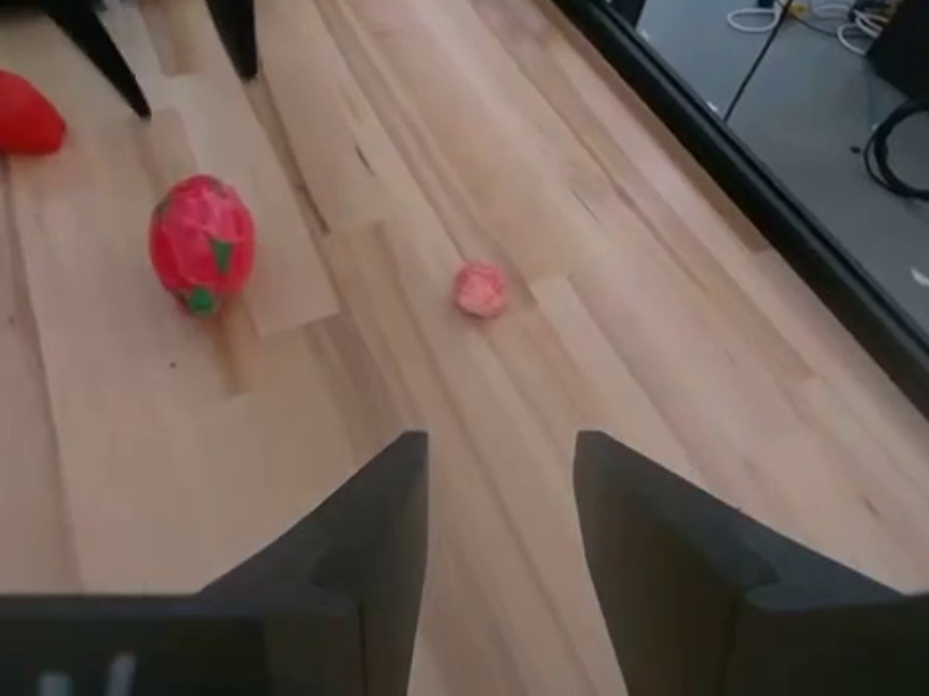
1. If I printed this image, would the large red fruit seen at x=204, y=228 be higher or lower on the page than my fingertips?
higher
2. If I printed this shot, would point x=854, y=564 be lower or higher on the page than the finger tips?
lower
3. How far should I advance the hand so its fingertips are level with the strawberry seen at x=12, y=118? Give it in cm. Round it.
26
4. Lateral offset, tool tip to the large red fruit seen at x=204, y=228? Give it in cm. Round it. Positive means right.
-12
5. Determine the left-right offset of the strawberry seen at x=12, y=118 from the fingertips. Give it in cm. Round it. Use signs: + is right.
-24
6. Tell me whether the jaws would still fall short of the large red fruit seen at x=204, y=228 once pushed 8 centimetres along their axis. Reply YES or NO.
YES
